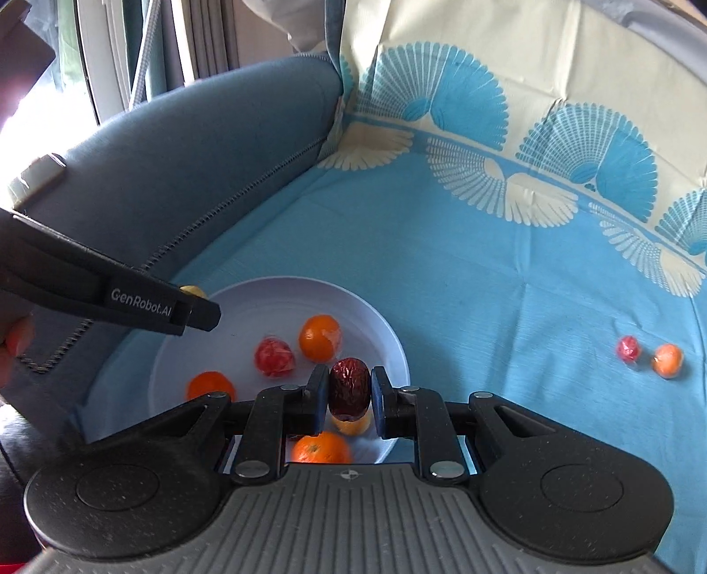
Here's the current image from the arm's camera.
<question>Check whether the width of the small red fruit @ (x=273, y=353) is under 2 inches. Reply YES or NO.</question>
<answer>YES.</answer>
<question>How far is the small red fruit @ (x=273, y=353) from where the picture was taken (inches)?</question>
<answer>Measured from the camera, the small red fruit @ (x=273, y=353) is 10 inches away.</answer>
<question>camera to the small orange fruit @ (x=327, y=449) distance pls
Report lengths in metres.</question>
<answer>From the viewpoint of this photo, the small orange fruit @ (x=327, y=449) is 0.19 metres away.</answer>
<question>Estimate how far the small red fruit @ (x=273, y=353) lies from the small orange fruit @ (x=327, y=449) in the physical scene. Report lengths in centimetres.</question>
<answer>Straight-line distance, the small orange fruit @ (x=327, y=449) to the small red fruit @ (x=273, y=353): 9 centimetres.</answer>
